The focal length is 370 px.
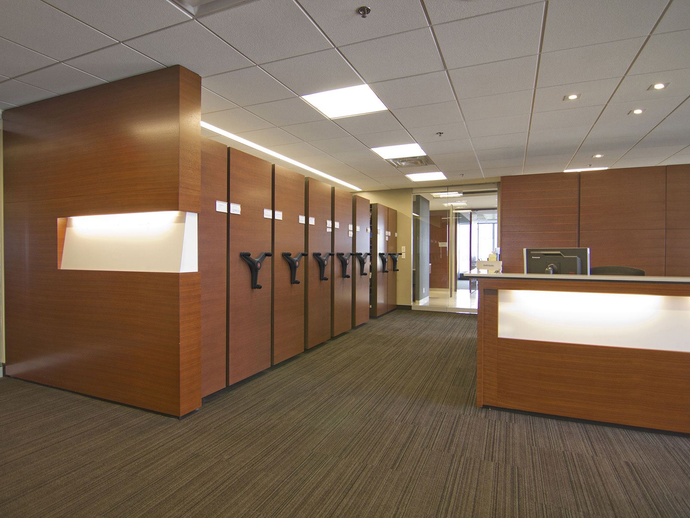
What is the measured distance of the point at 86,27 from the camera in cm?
239

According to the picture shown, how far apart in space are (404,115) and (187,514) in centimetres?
384

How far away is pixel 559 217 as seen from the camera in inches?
247

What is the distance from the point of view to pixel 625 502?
74.9 inches

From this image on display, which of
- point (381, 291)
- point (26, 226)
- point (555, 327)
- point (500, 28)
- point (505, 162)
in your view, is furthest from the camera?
point (381, 291)

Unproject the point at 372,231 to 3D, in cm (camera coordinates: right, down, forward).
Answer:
(52, -53, 708)

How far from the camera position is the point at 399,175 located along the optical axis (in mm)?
7149

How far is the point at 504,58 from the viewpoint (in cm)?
283

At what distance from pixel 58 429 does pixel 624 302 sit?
166 inches

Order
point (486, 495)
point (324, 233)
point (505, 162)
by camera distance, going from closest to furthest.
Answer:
point (486, 495) < point (324, 233) < point (505, 162)

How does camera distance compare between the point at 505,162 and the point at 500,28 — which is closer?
the point at 500,28

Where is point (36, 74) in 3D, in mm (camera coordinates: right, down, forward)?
(-2504, -1494, 2951)

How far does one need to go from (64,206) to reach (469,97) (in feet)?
12.7

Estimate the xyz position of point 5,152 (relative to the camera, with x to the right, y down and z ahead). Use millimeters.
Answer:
(-3468, -1086, 3713)

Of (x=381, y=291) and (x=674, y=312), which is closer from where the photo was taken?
(x=674, y=312)

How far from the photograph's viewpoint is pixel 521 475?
6.98 ft

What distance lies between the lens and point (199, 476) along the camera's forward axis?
6.80 ft

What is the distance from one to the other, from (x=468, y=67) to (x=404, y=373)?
9.70ft

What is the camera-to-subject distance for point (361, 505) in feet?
6.07

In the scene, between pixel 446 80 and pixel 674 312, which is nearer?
pixel 674 312

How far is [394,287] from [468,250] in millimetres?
2110

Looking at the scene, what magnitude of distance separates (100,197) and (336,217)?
117 inches

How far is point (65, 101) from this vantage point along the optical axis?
3316mm
